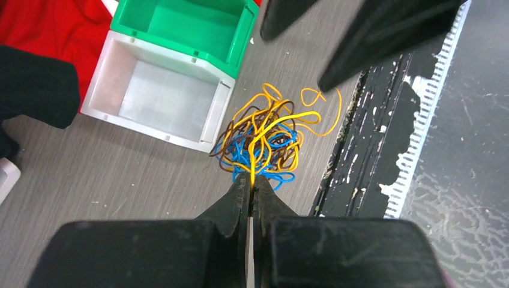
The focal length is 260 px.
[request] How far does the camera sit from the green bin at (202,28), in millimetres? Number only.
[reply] 430
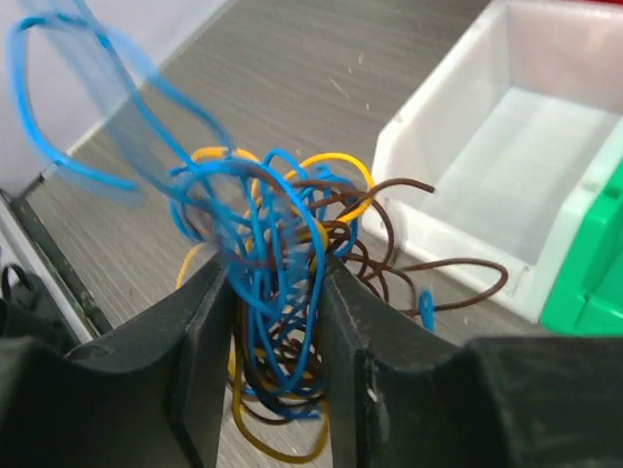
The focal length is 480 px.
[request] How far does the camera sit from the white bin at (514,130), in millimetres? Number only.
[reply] 354
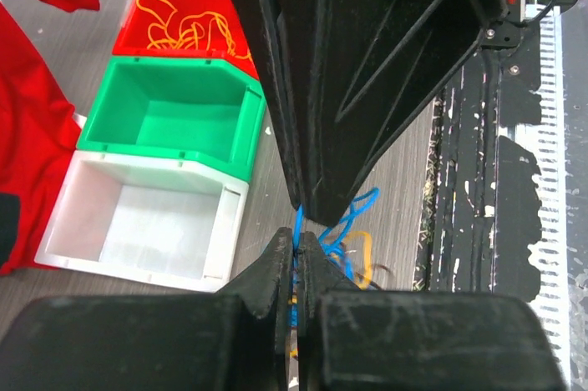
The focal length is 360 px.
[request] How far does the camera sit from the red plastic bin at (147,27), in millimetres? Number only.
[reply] 451
